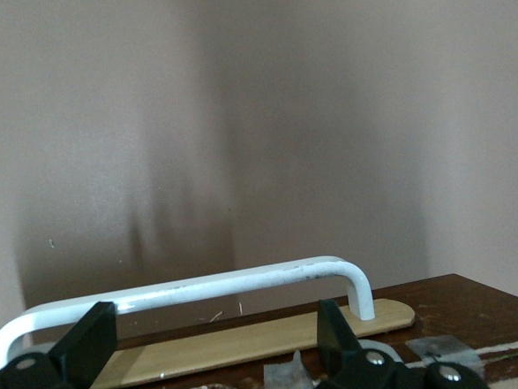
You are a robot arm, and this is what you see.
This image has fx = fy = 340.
The white handle located at (60, 313) sits 2.7 in from the gripper's fingertips.
